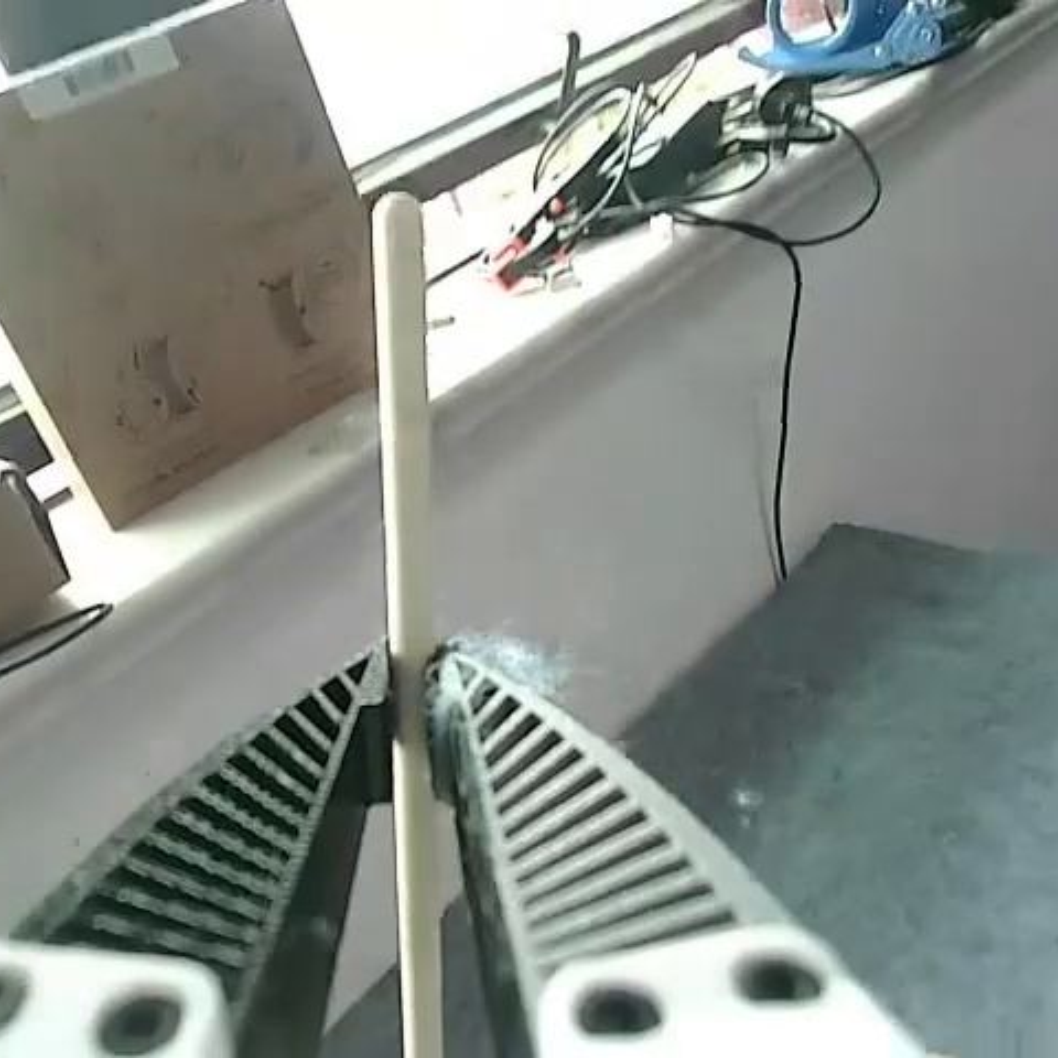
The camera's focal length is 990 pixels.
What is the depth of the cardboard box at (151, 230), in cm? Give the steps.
True size ≈ 17.2 cm
Edge pixels: (99, 90), (237, 458)
Apparent size = √((237 − 99)² + (458 − 90)²) = 393 px
Distance from the camera = focal length × true size / apparent size = 990 × 17.2 / 393 = 43.3 cm
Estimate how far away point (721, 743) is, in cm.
58.6
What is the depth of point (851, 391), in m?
0.77
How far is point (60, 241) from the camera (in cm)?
43.1
